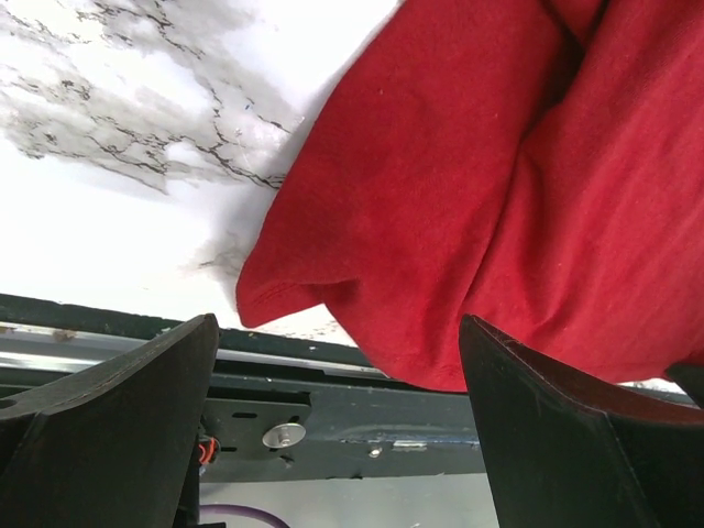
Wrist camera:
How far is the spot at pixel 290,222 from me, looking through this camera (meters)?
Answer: The depth is 0.190 meters.
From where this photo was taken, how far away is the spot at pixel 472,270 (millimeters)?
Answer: Somewhere near 242 millimeters.
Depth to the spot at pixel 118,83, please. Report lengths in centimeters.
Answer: Roughly 14.4 centimeters.
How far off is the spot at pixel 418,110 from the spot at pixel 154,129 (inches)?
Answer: ~4.0 inches
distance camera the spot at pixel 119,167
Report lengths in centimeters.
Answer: Approximately 16.2 centimeters.
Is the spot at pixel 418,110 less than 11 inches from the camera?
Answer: yes
